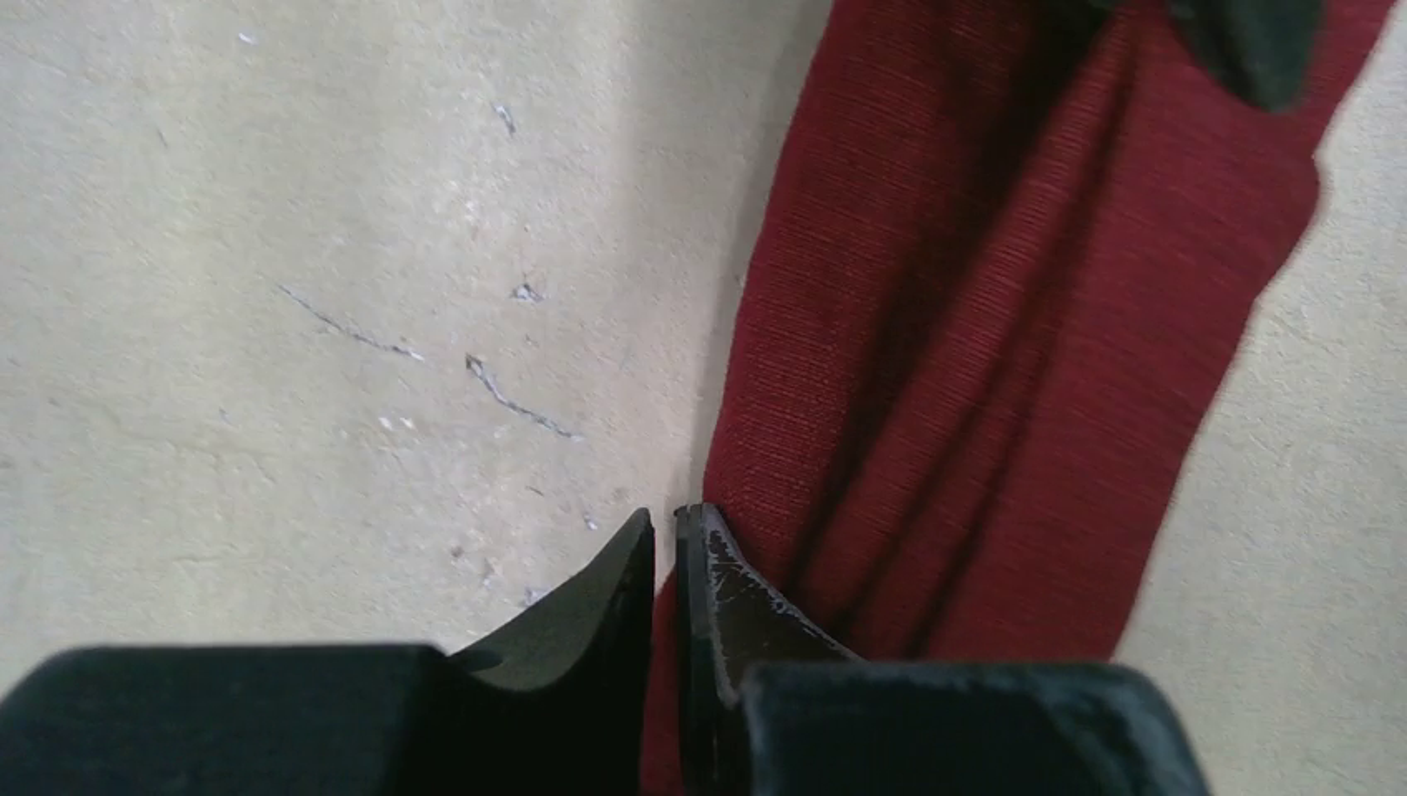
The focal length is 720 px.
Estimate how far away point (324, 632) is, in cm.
16.7
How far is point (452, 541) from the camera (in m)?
0.163
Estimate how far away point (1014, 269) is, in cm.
13.8
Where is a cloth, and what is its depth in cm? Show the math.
Pixel: (1042, 206)
Endpoints: (770, 197), (1228, 365)
Apparent size = sqrt((1228 - 770)^2 + (365 - 197)^2) = 488 px
Real size: about 9.5 cm
Distance from the camera = focal length * real size / apparent size = 720 * 9.5 / 488 = 14.0 cm
